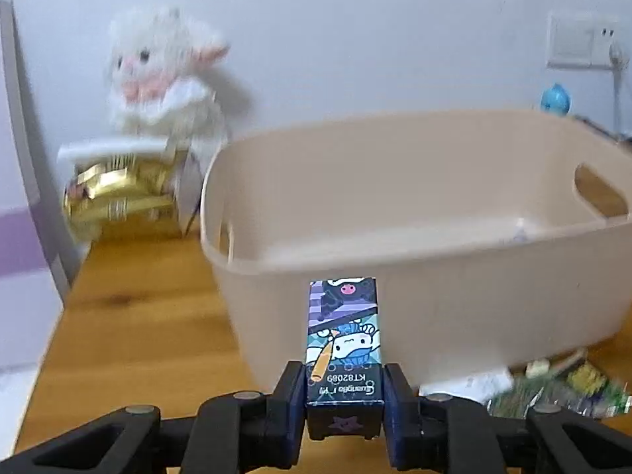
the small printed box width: 22 mm
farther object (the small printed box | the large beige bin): The large beige bin
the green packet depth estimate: 267 mm
